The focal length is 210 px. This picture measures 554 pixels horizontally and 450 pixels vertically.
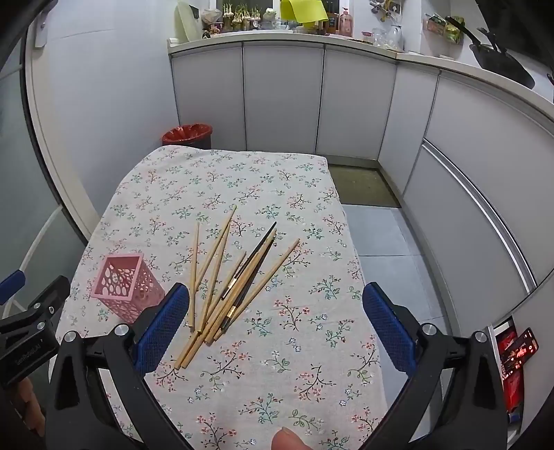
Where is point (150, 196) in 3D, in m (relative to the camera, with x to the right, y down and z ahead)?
(-0.342, -0.081, 0.504)

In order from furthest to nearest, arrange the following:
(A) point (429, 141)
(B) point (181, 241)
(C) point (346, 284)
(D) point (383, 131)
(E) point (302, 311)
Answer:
1. (D) point (383, 131)
2. (A) point (429, 141)
3. (B) point (181, 241)
4. (C) point (346, 284)
5. (E) point (302, 311)

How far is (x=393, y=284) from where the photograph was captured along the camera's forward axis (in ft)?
2.22

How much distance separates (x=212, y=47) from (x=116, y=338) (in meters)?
1.20

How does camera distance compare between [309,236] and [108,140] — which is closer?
[309,236]

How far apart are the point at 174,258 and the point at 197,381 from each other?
234 mm

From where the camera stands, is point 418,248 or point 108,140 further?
point 418,248

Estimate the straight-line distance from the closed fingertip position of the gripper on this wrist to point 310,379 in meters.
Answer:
0.20

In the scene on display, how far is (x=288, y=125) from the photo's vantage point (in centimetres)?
106.9

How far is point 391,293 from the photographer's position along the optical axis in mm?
652

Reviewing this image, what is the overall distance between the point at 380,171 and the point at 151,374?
1442 mm

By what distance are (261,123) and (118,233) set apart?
924 mm

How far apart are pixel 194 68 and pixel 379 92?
987mm

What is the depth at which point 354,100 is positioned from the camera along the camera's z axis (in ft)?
3.07

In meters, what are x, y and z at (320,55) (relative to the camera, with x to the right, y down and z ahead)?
(0.213, -0.834, 0.783)

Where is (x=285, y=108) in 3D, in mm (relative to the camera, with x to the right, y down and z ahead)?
(43, -617, 1003)

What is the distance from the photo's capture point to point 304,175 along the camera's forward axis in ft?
1.88

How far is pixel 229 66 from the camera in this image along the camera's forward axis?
0.83 m

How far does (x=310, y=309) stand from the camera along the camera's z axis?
12.10 inches

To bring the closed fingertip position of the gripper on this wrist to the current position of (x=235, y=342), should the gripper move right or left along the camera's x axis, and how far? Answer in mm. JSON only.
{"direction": "left", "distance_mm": 60}

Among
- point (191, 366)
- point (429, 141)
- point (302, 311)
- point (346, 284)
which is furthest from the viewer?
point (429, 141)

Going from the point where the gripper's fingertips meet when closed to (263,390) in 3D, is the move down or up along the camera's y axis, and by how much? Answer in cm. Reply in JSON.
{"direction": "down", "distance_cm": 17.8}

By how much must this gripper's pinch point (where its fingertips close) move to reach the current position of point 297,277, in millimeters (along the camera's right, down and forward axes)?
(33, 49, 222)

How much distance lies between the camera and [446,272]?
0.57m

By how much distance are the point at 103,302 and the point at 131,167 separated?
2.316ft

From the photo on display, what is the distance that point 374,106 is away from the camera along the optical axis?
94.2 centimetres

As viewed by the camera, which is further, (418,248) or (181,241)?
(418,248)
